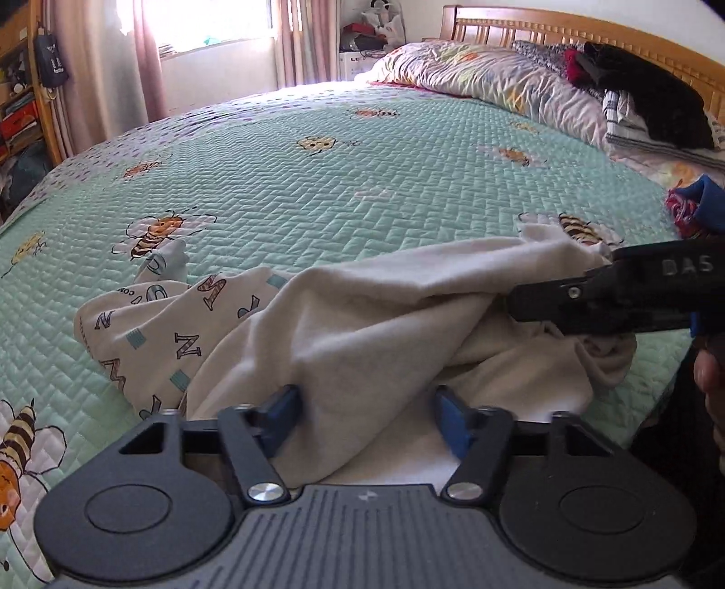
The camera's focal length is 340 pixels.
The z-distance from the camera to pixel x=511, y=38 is 114.8 centimeters.
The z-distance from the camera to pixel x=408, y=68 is 121.6 centimeters.
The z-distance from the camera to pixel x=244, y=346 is 15.7 centimeters.
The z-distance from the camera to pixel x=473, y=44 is 109.3 centimeters.
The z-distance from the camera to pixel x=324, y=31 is 177.2 centimeters.
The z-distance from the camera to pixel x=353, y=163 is 46.8 centimeters.
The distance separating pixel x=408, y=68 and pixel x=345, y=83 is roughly 37.3 centimeters.
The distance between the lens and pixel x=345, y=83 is 143.1 centimeters.
